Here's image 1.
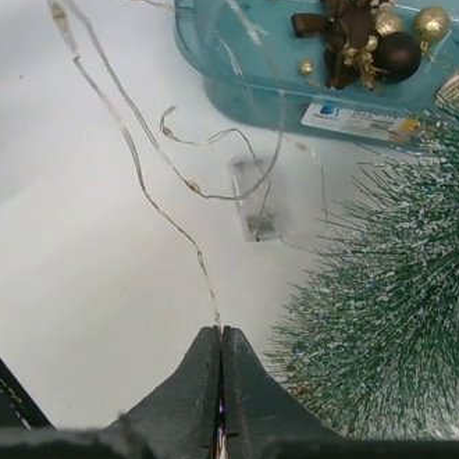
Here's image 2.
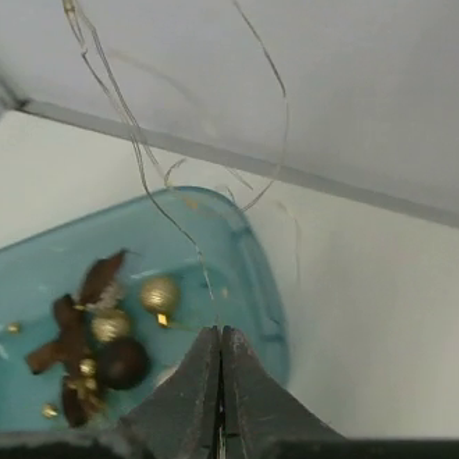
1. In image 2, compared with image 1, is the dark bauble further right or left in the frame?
left
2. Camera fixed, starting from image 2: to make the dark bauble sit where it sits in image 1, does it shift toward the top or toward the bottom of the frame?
toward the top
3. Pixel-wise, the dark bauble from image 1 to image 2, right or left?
left
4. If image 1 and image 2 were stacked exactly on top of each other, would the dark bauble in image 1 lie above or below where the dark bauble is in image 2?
above
